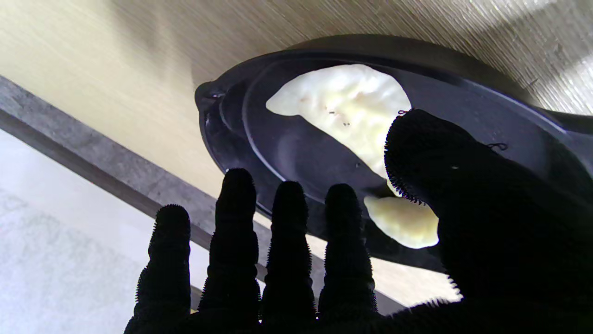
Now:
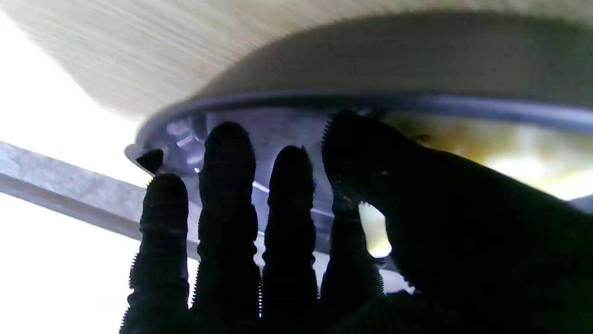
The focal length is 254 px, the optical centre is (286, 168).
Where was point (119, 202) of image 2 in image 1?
[111, 161]
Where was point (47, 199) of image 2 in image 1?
[41, 143]
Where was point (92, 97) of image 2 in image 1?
[154, 51]
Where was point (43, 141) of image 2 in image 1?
[60, 86]
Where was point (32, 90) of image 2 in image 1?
[97, 34]
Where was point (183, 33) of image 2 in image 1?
[264, 19]
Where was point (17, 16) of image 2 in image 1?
out of view
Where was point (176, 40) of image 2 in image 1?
[256, 22]
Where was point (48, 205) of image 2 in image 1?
[42, 149]
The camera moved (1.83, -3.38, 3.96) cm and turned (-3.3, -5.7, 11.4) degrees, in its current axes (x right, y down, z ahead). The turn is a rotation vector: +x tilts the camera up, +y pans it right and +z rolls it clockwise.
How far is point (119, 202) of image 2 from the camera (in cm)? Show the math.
Match in image 1: (111, 161)
Lens distortion: small
Corrected for the turn = (111, 161) rotated by (3.3, 5.7, -11.4) degrees = (146, 178)
Shift in x = 146 - 119 = 27 px
Pixels from centre = 146 - 286 = -140 px
Depth = (focal length * move right - pixels from centre * move ahead) / shift = (254 * 1.83 - (-140) * 3.96) / 27 = (464.82 - (-554.4)) / 27 = 1019.22 / 27 = 37.7 cm
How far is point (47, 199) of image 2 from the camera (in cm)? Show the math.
Match in image 1: (41, 143)
Lens distortion: small
Corrected for the turn = (41, 143) rotated by (3.3, 5.7, -11.4) degrees = (84, 174)
Shift in x = 84 - 47 = 37 px
Pixels from centre = 84 - 286 = -202 px
Depth = (focal length * move right - pixels from centre * move ahead) / shift = (254 * 1.83 - (-202) * 3.96) / 37 = (464.82 - (-799.92)) / 37 = 1264.74 / 37 = 34.2 cm
